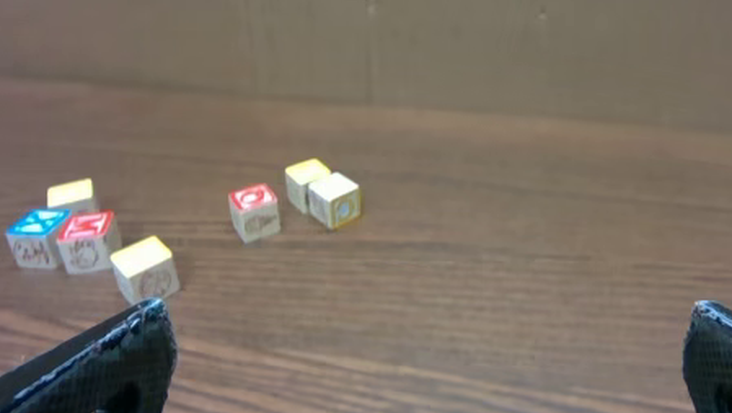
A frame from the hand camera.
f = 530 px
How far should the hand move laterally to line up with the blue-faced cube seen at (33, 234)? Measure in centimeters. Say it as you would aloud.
Left twenty-seven centimetres
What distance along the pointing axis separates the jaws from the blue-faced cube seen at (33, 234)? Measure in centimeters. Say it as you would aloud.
Twenty-three centimetres
